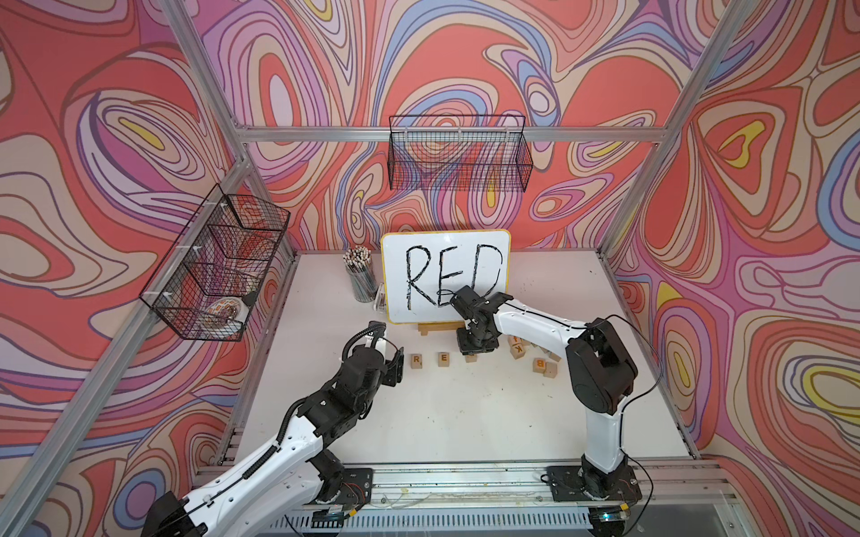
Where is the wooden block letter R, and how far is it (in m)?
(416, 361), 0.918 m
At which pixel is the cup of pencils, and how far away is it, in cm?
(358, 261), 94.7 cm
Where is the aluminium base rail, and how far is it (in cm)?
(346, 498), 72.9 cm
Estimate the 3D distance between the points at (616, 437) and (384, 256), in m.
0.646
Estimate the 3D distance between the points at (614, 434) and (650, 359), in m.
0.543
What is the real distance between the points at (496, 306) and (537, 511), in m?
0.469
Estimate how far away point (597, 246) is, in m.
1.259
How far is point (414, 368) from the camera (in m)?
0.932
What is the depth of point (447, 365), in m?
0.935
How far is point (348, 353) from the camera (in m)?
0.577
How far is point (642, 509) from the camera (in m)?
0.686
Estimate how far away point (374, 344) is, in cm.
66.4
